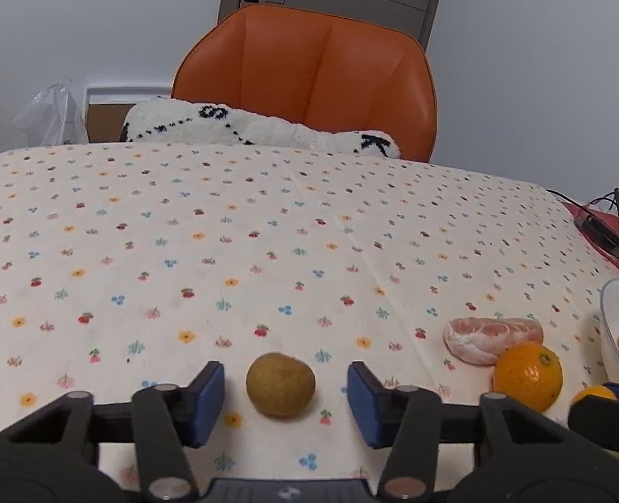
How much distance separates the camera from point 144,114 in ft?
2.064

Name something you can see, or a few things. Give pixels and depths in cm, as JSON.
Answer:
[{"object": "kiwi", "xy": [280, 385], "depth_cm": 14.8}]

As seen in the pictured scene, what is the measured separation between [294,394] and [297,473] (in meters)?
0.032

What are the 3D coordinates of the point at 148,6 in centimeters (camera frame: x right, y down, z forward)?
(-58.3, -92.8, 121.1)

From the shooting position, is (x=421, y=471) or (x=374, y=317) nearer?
(x=421, y=471)

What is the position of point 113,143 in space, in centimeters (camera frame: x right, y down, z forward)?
(-19.3, -11.0, 35.5)

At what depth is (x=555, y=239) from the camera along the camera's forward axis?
15.41 inches

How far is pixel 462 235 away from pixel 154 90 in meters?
1.428

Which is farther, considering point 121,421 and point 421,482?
point 121,421

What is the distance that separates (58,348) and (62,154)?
24.5 cm

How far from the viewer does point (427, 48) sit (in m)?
1.572

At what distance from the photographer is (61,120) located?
1.151m

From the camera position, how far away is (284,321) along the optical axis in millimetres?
205

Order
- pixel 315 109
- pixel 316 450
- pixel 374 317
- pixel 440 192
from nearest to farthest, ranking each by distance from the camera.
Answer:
pixel 316 450 → pixel 374 317 → pixel 440 192 → pixel 315 109

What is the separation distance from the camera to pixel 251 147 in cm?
40.1

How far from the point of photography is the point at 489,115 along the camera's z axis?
126.2 cm

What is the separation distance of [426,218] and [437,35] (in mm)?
1526

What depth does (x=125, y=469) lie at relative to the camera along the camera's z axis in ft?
0.395
